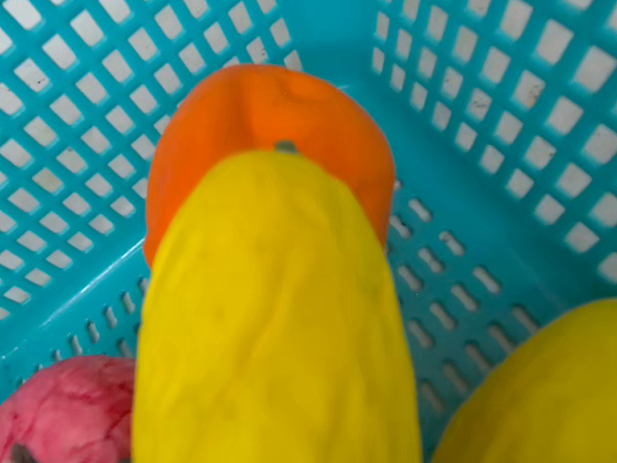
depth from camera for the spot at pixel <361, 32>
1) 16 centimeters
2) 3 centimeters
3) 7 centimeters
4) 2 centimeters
1)
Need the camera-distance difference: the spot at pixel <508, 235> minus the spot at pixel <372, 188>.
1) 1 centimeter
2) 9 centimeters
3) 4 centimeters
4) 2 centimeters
3)
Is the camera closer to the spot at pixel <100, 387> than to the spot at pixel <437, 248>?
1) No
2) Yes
2)
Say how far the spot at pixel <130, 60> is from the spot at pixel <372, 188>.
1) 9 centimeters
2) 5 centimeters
1)
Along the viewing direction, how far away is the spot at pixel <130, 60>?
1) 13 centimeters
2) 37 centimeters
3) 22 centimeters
1)
